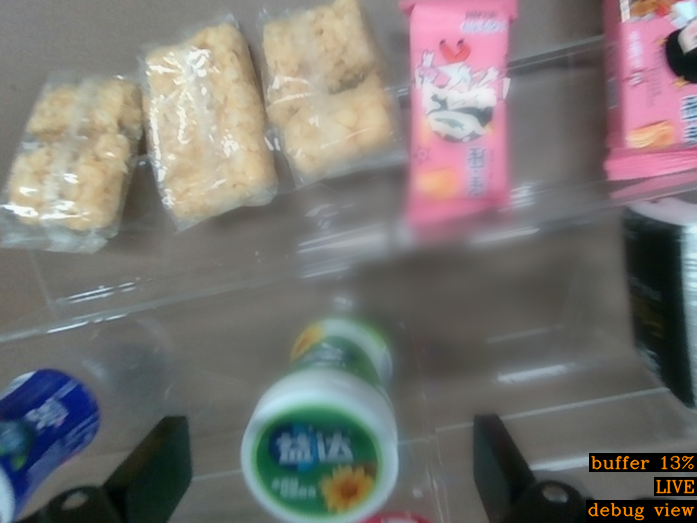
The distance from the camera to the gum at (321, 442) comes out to 17 centimeters.
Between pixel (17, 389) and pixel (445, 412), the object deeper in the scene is pixel (445, 412).
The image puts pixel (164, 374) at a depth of 35 centimeters.
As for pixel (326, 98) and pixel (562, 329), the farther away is pixel (562, 329).
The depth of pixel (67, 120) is 29 centimeters.
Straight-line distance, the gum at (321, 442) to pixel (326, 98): 18 centimeters.
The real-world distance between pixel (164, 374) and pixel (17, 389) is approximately 11 centimeters.
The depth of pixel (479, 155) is 24 centimeters.
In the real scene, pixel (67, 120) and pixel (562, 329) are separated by 34 centimeters, point to point.
